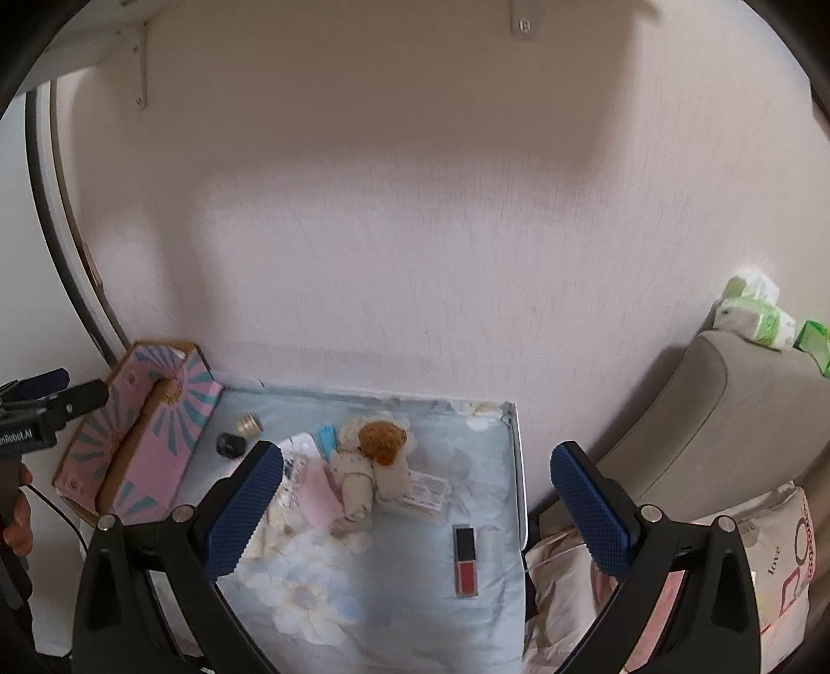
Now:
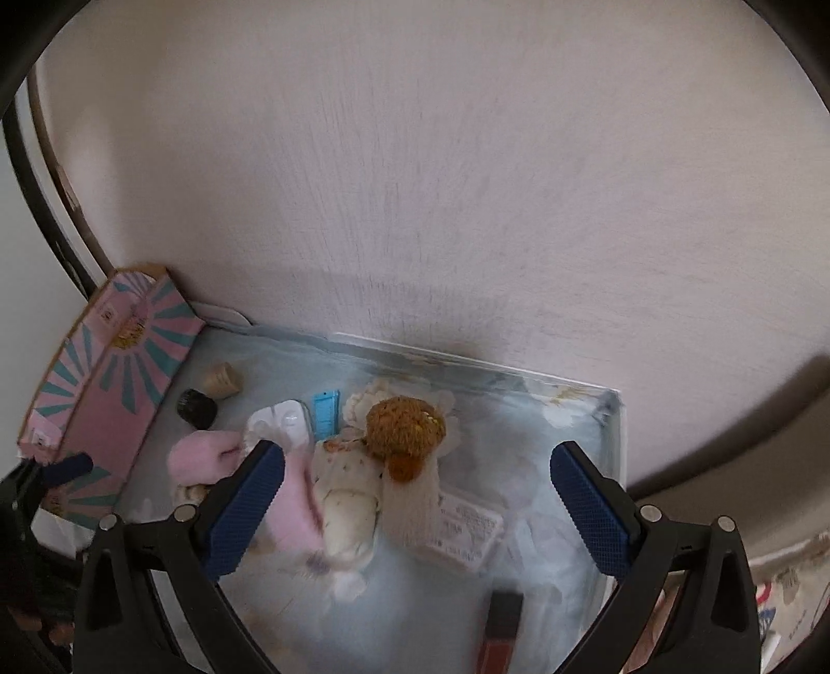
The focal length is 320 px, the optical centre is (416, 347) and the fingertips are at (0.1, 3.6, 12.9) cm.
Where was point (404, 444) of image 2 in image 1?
[384, 443]
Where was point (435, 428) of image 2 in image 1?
[401, 434]
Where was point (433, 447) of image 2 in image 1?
[402, 445]
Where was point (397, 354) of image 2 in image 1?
[369, 397]
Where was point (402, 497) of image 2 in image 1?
[388, 473]
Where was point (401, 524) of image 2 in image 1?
[389, 489]
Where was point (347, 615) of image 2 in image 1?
[363, 560]
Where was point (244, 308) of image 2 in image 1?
[256, 374]
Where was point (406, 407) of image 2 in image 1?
[382, 425]
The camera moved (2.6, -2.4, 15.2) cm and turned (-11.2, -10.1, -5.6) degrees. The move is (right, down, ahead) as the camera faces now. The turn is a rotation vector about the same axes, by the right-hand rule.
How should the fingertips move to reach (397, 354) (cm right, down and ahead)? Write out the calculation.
In image 1: (369, 397)
Lens distortion: small
Without the rotation = (369, 397) rotated by (11.2, 10.1, 5.6) degrees = (425, 332)
Shift in x = 425 - 397 = 28 px
Pixels from centre = 425 - 416 = 9 px
Depth = (focal length * move right - pixels from centre * move ahead) / shift = (320 * 2.6 - 9 * 15.2) / 28 = (832 - 136.8) / 28 = 695.2 / 28 = 24.8 cm
Right of the camera = (x - centre x) * depth / focal length = (397 - 416) * 24.8 / 320 = -1.5 cm
Down from the camera = (y - centre y) * depth / focal length = (354 - 347) * 24.8 / 320 = 0.5 cm
Offset = (right, down, depth) - fingertips = (-1.5, 0.5, 24.8) - (0.1, 3.6, 12.9) = (-1.6, -3.1, 11.9) cm
Would the fingertips close on that exact spot? no
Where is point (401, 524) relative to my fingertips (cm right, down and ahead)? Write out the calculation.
In image 1: (389, 489)
Lens distortion: large, but it has little effect on this depth
Without the rotation = (389, 489) rotated by (11.2, 10.1, 5.6) degrees = (436, 419)
Shift in y = 419 - 524 = -105 px
Pixels from centre = 419 - 347 = 72 px
Depth = (focal length * move down - pixels from centre * move ahead) / shift = (320 * (-2.4) - 72 * 15.2) / (-105) = (-768 - 1094.4) / (-105) = -1862.4 / (-105) = 17.7 cm
Right of the camera: about -0.9 cm
Down from the camera: about 11.0 cm
Offset = (right, down, depth) - fingertips = (-0.9, 11.0, 17.7) - (0.1, 3.6, 12.9) = (-1.0, 7.4, 4.8) cm
Would the fingertips close on that exact spot? no
